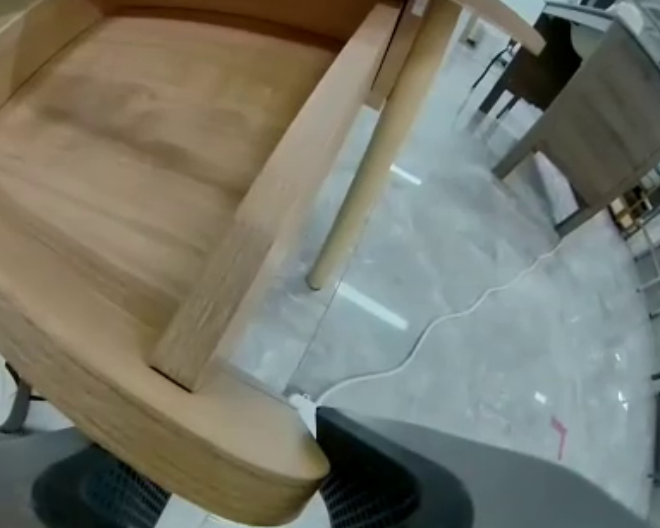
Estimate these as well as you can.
Measured in 3D, the distance from the surface at column 305, row 73 to the surface at column 279, row 386 is 41cm.
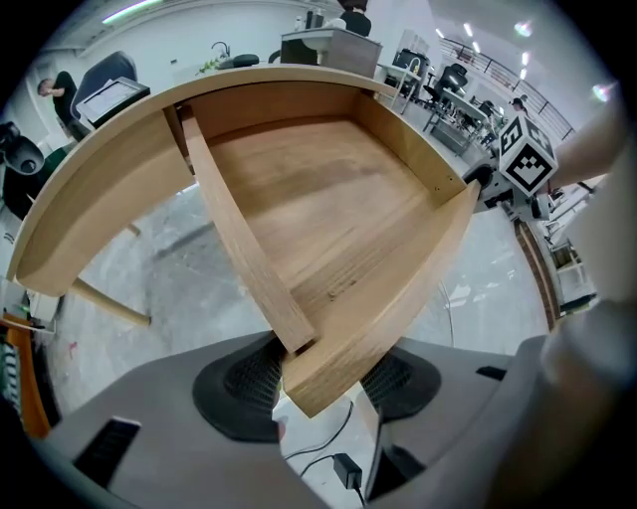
Measured in 3D, the distance from the surface at column 224, row 309 to the surface at column 306, row 135 is 48cm.
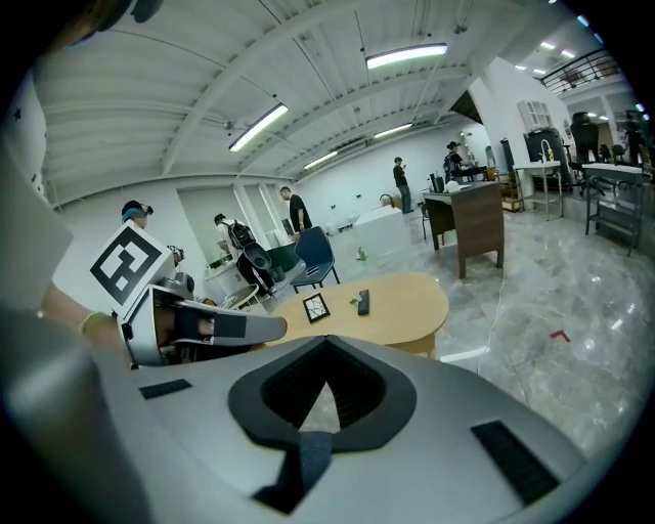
Measured in 3D, the distance from the surface at column 431, row 153 to the surface at column 235, row 249 is 623cm.
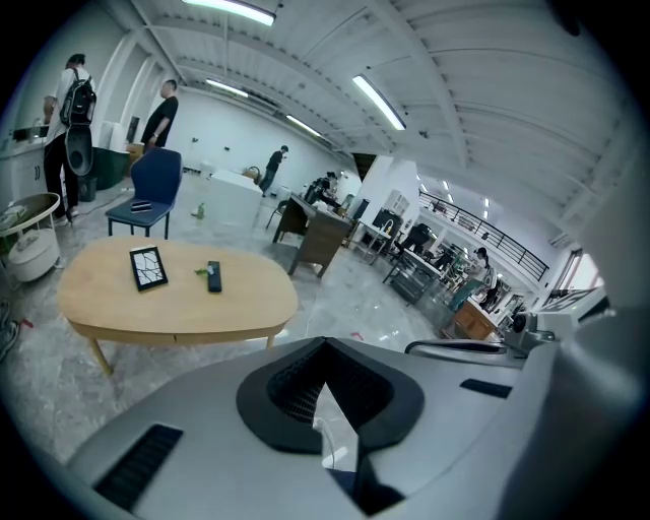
Measured in 3D, the distance from the surface at column 268, row 234 to the surface at column 234, row 178 is 108cm.
